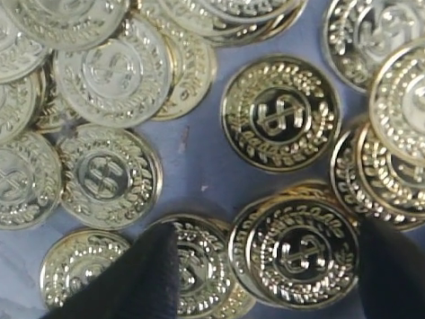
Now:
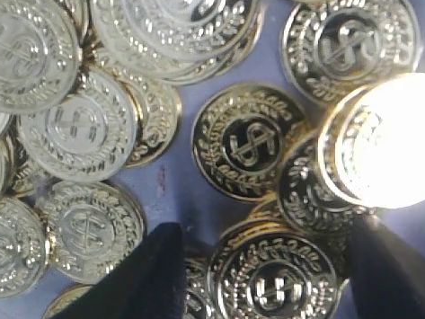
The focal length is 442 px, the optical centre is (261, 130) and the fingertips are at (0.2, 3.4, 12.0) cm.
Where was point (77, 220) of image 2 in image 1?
[96, 164]
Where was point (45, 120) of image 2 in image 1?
[82, 60]
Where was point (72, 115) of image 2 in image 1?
[109, 59]
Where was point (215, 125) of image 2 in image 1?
[246, 91]
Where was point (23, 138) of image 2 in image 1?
[57, 75]
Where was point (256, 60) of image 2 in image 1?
[296, 34]
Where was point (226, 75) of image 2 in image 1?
[265, 43]
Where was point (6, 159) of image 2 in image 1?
[37, 93]
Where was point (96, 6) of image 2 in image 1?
out of view
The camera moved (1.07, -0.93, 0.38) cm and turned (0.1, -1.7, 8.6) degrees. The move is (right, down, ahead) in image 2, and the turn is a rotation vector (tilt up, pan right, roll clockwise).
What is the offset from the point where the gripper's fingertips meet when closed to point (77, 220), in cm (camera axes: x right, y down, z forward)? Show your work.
Same point in image 1: (96, 164)
Lens distortion: small
Without the rotation = (96, 164) rotated by (-0.1, 1.7, -8.6) degrees = (118, 187)
Shift in x = 118 − 77 = 41 px
Pixels from centre = 118 − 261 = -143 px
Depth = (focal length × move right − pixels from centre × move ahead) ÷ shift = (442 × 1.07 − (-143) × 0.38) ÷ 41 = (472.94 − (-54.34)) ÷ 41 = 527.28 ÷ 41 = 12.9 cm
Right of the camera = (x − centre x) × depth ÷ focal length = (77 − 261) × 12.9 ÷ 442 = -5.4 cm
Down from the camera = (y − centre y) × depth ÷ focal length = (220 − 130) × 12.9 ÷ 442 = 2.6 cm
Offset = (right, down, depth) − fingertips = (-5.4, 2.6, 12.9) − (0.2, 3.4, 12.0) = (-5.6, -0.8, 0.9) cm
Between the fingers? no
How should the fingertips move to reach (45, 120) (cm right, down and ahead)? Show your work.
Same point in image 1: (82, 60)
Lens distortion: small
Without the rotation = (82, 60) rotated by (-0.1, 1.7, -8.6) degrees = (89, 88)
Shift in x = 89 − 45 = 44 px
Pixels from centre = 89 − 261 = -172 px
Depth = (focal length × move right − pixels from centre × move ahead) ÷ shift = (442 × 1.07 − (-172) × 0.38) ÷ 44 = (472.94 − (-65.36)) ÷ 44 = 538.3 ÷ 44 = 12.2 cm
Right of the camera = (x − centre x) × depth ÷ focal length = (45 − 261) × 12.2 ÷ 442 = -6.0 cm
Down from the camera = (y − centre y) × depth ÷ focal length = (120 − 130) × 12.2 ÷ 442 = -0.3 cm
Offset = (right, down, depth) − fingertips = (-6.0, -0.3, 12.2) − (0.2, 3.4, 12.0) = (-6.2, -3.7, 0.2) cm
Between the fingers? no
